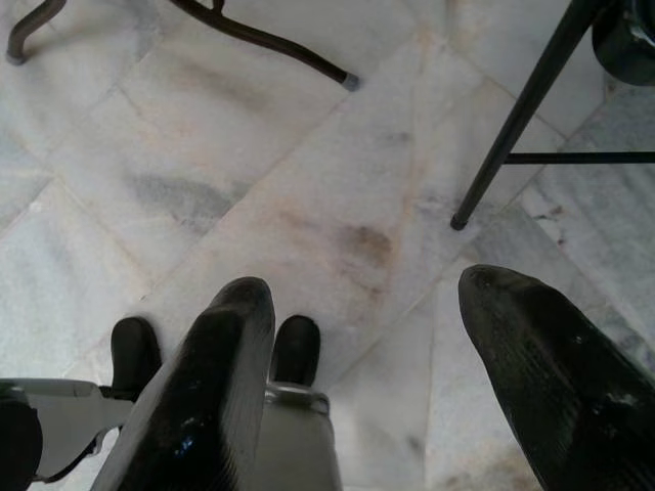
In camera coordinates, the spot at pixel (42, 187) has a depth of 72.0 centimeters.
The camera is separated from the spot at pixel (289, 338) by 63.3 centimeters.
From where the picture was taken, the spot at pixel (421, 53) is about 70.7 centimeters away.
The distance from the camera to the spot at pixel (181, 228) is 69.0 centimeters.
